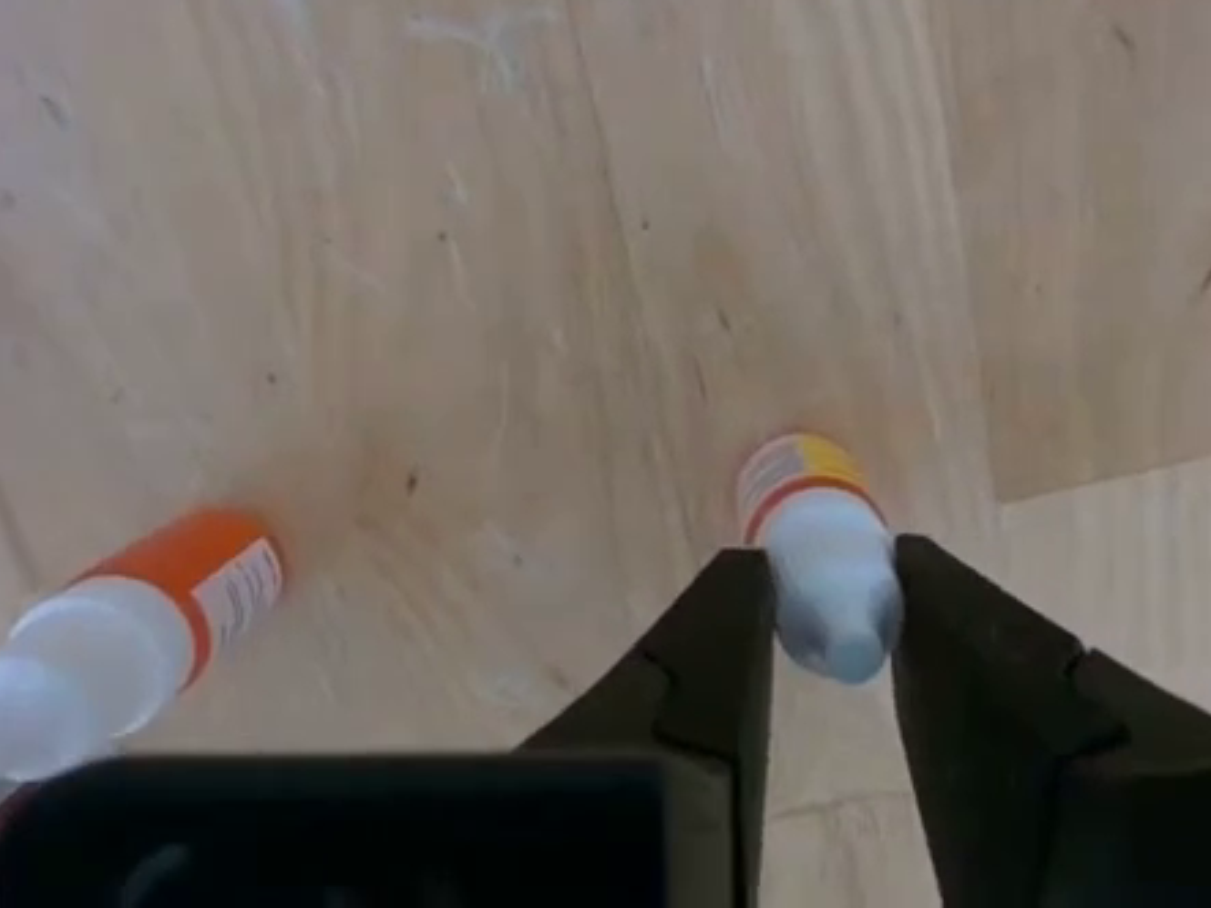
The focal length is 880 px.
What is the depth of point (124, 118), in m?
0.113
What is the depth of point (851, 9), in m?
0.116
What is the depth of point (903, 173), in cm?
12.2
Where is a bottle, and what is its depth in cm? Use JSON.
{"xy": [116, 644], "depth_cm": 9.7}
